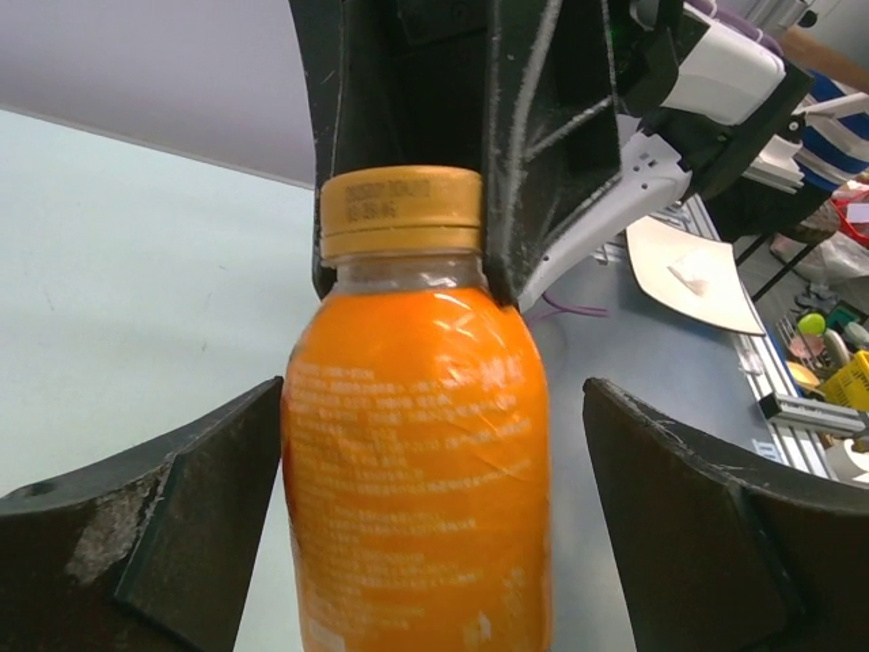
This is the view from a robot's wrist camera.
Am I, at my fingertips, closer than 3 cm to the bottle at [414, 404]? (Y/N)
N
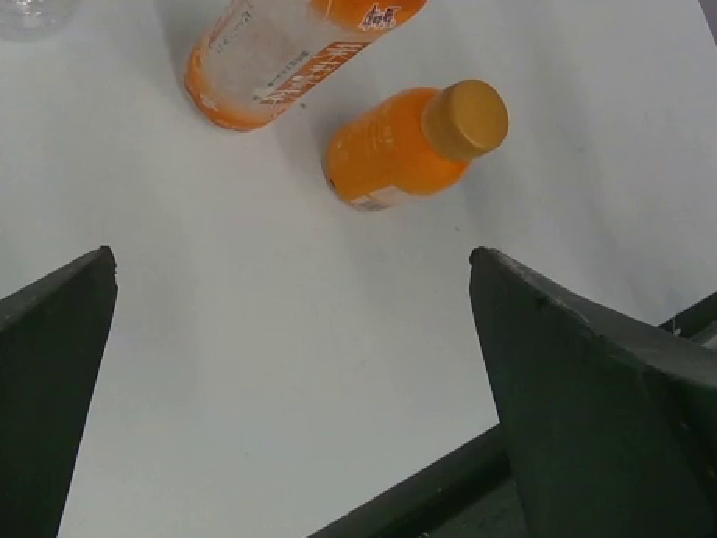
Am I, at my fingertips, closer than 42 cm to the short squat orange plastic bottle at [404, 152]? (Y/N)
Y
